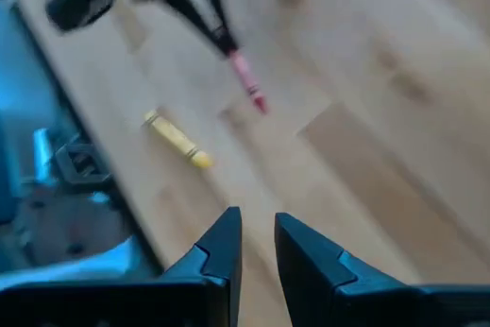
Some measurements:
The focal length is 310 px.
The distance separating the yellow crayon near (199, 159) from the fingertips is 18.7 centimetres.
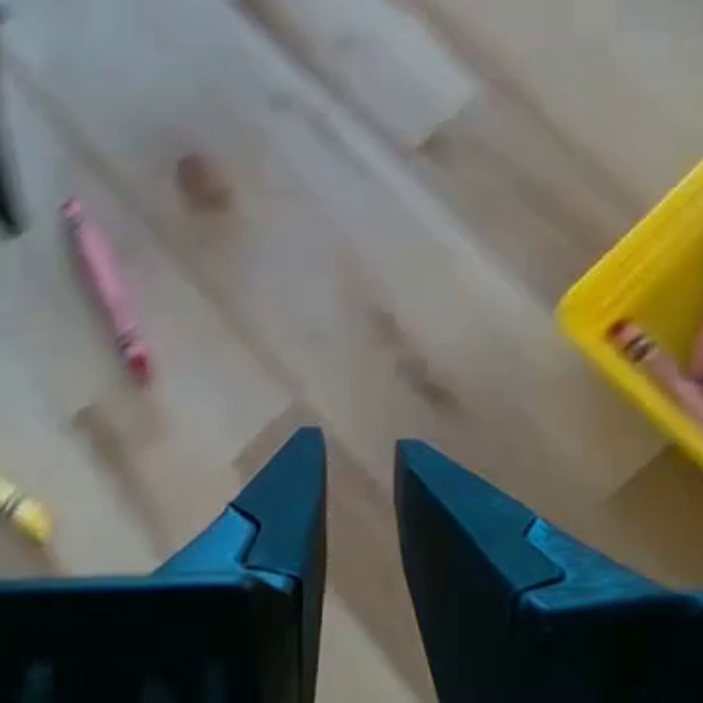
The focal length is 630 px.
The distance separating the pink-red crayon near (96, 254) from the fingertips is 21.5 centimetres.
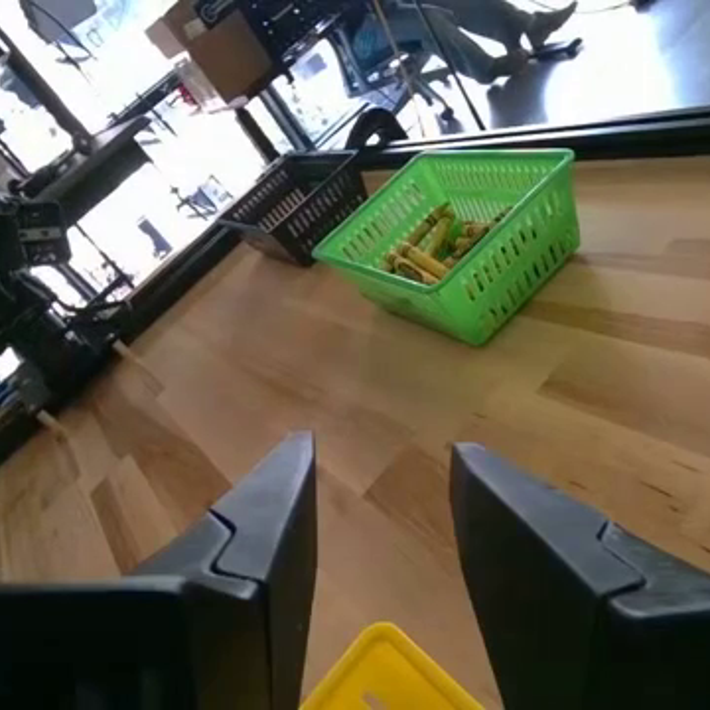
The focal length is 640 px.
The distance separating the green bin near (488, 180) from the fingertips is 33.4 centimetres.
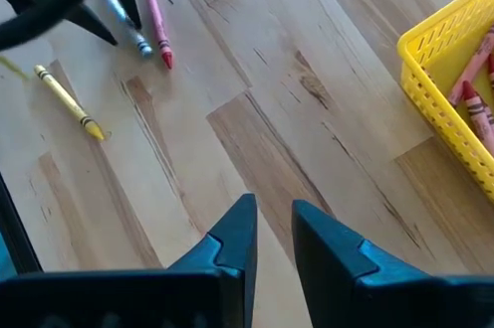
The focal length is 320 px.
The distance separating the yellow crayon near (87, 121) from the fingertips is 21.8 centimetres.
